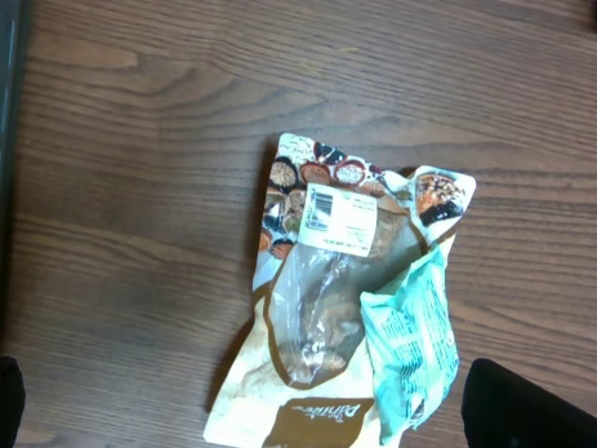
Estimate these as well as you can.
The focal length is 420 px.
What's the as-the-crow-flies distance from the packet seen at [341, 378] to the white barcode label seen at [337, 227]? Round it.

Somewhere around 11 centimeters.

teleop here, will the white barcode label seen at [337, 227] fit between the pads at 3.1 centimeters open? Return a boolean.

False

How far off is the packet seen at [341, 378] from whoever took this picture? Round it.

Roughly 29 centimeters.

